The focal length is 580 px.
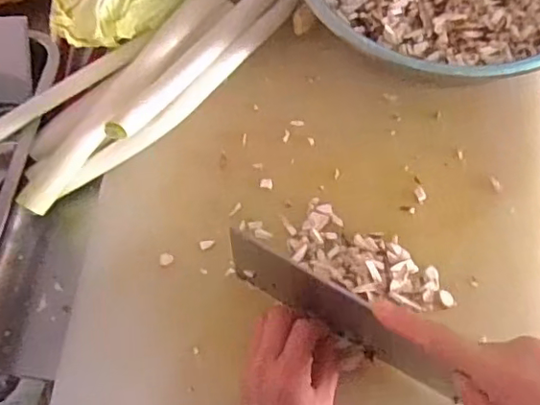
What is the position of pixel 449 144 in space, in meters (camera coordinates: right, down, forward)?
(0.171, -0.054, 0.557)

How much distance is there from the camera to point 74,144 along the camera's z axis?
55.4 centimetres

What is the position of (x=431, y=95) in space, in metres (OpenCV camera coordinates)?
(0.158, -0.104, 0.576)

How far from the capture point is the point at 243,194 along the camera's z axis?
54.3 centimetres

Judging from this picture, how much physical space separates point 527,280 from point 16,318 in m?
0.47

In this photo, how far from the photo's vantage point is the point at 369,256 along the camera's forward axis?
0.50 metres

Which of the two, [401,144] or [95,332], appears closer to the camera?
[95,332]

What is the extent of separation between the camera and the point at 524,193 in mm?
534

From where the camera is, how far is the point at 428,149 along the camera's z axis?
0.56 m

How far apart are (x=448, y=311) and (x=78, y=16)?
42.5 cm

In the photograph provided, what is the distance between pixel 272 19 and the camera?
1.974ft

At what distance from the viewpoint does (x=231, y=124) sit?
1.877ft

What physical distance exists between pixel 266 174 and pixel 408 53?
0.17 m

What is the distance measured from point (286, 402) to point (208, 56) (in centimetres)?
34.0

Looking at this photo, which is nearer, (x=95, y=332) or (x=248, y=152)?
(x=95, y=332)

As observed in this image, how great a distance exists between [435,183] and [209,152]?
0.22 m

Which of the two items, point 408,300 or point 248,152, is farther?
point 248,152

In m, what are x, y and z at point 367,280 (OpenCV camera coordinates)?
(0.083, 0.066, 0.488)

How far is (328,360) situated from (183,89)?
29.0 centimetres

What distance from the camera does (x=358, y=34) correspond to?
0.51m

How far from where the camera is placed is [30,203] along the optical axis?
0.52 metres
